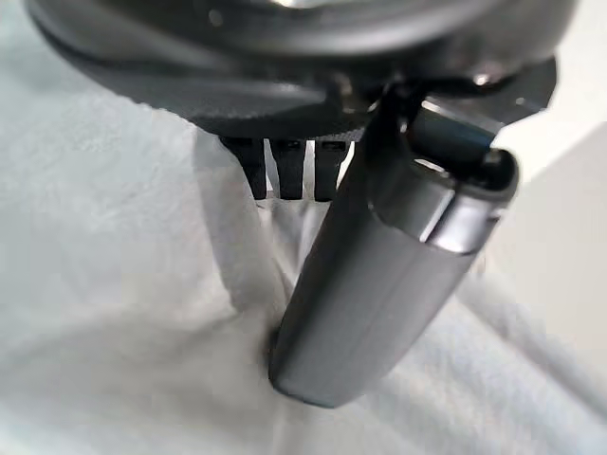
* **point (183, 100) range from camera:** 0.062 meters
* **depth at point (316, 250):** 0.079 meters
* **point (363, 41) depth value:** 0.046 meters
